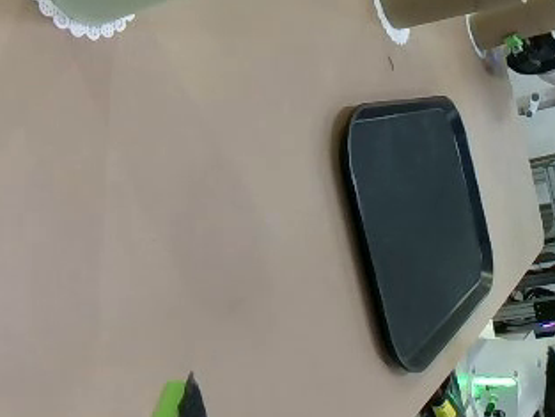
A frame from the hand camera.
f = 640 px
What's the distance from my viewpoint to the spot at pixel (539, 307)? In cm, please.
Its depth is about 253.3 cm.
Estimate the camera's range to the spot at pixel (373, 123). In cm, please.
Somewhere near 62.8 cm.
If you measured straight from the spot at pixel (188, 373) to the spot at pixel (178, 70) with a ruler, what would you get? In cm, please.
My estimate is 19.0 cm.
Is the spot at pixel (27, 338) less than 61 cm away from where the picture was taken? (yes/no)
yes
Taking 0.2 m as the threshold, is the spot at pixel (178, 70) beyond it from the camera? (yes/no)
yes
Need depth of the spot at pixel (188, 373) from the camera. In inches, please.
It's roughly 14.8 in from the lens.
